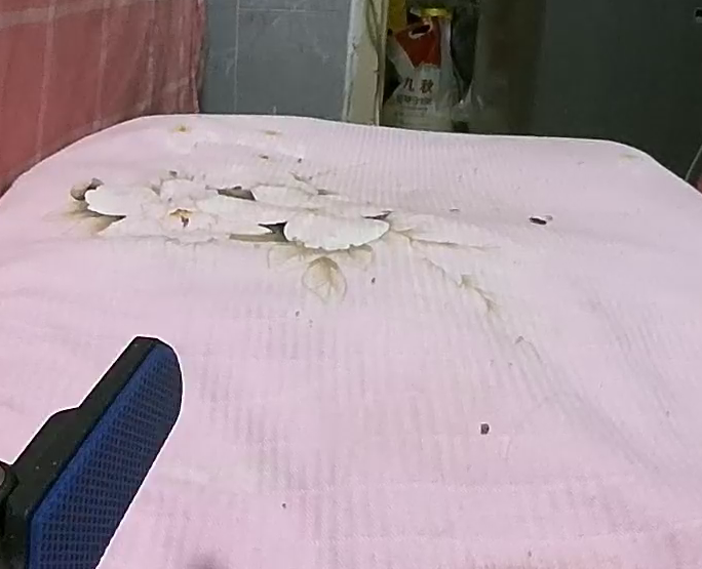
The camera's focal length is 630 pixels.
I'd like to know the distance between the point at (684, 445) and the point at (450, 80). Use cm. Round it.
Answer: 169
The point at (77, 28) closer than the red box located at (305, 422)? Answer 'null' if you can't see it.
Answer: null
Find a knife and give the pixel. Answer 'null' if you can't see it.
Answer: null
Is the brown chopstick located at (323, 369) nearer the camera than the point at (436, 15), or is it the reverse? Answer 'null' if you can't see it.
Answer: null
